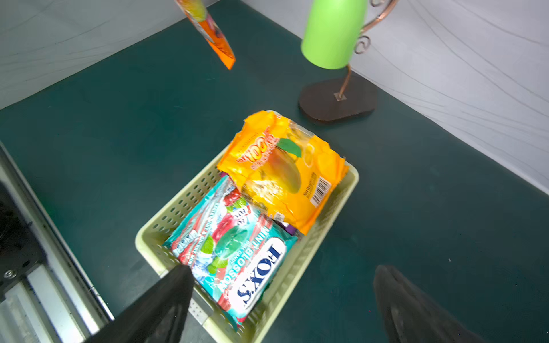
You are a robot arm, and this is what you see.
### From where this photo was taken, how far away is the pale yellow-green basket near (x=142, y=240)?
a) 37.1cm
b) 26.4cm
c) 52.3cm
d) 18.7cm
b)

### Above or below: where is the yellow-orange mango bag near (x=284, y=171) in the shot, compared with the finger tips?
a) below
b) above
b)

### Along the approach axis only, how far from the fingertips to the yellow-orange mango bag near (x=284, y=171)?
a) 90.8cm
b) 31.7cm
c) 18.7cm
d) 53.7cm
c)

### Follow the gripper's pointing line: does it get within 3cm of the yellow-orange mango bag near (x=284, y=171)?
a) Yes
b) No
b)

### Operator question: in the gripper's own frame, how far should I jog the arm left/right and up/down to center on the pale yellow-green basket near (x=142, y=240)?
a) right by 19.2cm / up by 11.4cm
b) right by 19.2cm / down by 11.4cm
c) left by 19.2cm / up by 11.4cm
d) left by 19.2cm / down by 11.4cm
d)

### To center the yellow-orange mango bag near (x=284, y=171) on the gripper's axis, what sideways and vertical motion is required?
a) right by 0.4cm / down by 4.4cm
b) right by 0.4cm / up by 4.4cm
a)

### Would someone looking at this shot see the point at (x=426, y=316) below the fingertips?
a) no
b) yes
b)

